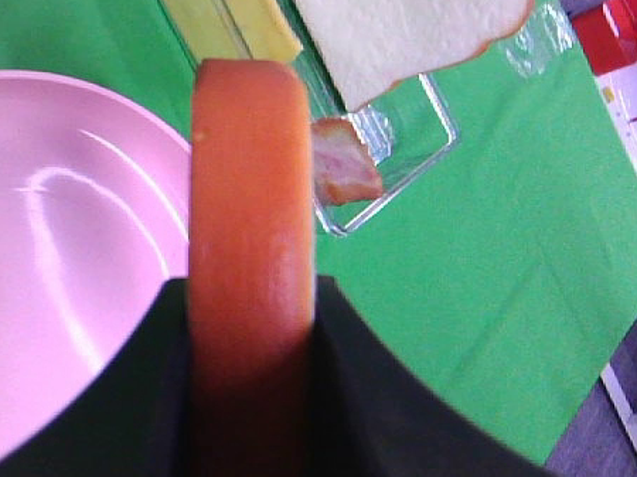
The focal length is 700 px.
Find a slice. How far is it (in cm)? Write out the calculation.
Location: (251, 288)
Opposite edges: (188, 285), (313, 285)
Size in the image = 313 - 188 = 125 px
Actual size ≈ 1.8 cm
Distance = focal length * actual size / size in the image = 700 * 1.8 / 125 = 10.1 cm
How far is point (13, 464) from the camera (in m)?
0.067
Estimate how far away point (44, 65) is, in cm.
33.1
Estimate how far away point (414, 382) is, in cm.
8.3
